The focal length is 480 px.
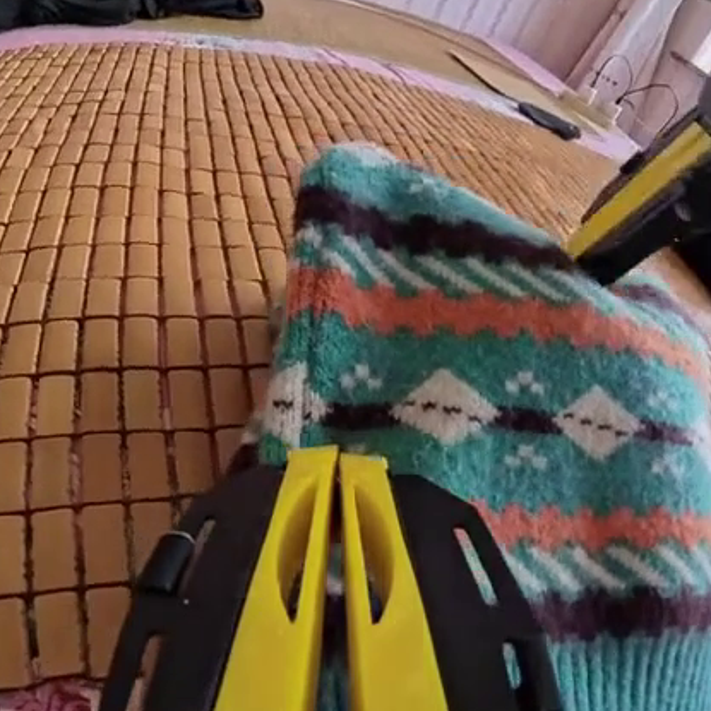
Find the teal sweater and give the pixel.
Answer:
[494, 417]

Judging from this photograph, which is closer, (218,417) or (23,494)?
(23,494)

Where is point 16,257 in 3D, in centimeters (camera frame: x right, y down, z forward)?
(-20.5, -6.8, 25.3)

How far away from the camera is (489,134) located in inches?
27.09

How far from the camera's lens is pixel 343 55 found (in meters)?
0.76

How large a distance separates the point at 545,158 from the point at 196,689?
817mm

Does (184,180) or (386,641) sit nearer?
(386,641)

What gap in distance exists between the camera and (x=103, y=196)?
12.34 inches

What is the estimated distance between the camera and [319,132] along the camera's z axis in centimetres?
49.3

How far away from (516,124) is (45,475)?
2.876ft

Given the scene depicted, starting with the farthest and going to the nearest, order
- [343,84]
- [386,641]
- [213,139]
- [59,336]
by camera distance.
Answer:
1. [343,84]
2. [213,139]
3. [59,336]
4. [386,641]

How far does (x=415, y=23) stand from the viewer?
1288mm

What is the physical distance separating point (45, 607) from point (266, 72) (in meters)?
0.65

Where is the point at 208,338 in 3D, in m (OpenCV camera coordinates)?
(-0.078, -0.011, 0.253)

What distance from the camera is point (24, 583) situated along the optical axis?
144mm

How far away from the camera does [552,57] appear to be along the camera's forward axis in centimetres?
165.1

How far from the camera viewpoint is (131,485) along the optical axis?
18.6 cm

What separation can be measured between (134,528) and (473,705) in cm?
16.1
